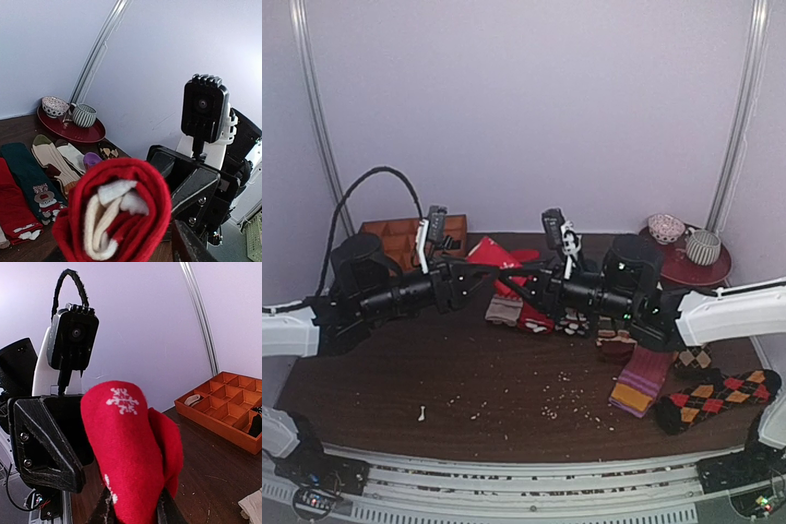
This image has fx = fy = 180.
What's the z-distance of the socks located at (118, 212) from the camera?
roughly 2.5 inches

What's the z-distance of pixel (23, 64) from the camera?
roughly 20.6 inches

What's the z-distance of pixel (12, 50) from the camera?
roughly 17.8 inches

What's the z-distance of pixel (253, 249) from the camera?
roughly 19.8 inches

